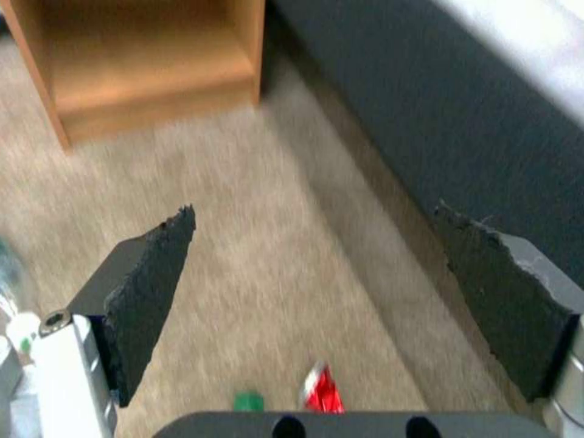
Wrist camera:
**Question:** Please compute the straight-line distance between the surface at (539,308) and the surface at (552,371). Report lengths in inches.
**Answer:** Around 0.5 inches, point to point.

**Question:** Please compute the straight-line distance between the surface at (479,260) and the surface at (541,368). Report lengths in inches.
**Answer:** Around 1.1 inches, point to point.

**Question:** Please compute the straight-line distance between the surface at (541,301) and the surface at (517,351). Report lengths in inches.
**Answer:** Around 0.5 inches, point to point.

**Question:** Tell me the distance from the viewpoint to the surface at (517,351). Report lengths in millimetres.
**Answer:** That's 81 millimetres.

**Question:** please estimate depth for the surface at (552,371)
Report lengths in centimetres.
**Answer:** Depth: 7.3 centimetres.

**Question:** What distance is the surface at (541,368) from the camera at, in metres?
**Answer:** It's about 0.074 metres away.

